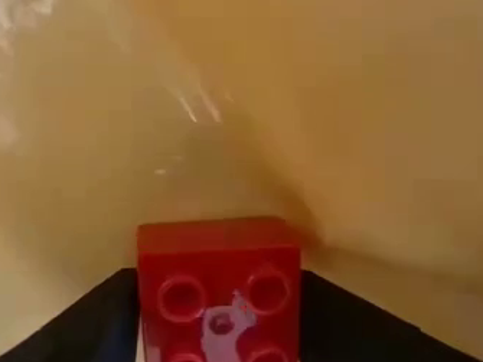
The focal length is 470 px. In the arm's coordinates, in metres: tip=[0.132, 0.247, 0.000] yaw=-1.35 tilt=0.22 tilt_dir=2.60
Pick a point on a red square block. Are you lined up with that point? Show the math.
Red square block: pixel (219, 306)
Spot straight below the gripper: (219, 286)
Offset right in the picture: about 0.002 m
Offset up in the picture: about 0.007 m, after correcting for the viewing angle (in raw pixels, the point is below the landing spot)
Picture right, in the arm's axes = (cos(yaw), sin(yaw)) = (cos(-1.35), sin(-1.35)) = (0.219, -0.976)
Picture up, in the arm's axes = (-sin(yaw), cos(yaw)) = (0.976, 0.219)
Move = offset right * picture right + offset up * picture up = 0.002 * (0.219, -0.976) + 0.007 * (0.976, 0.219) = (0.007, 0.000) m
Target = tip + move = (0.132, 0.247) + (0.007, 0.000) = (0.139, 0.247) m
Distance to move = sqrt(0.007^2 + 0.000^2) = 0.007 m
Lined up (within 0.02 m)? 0.007 < 0.02, so yes
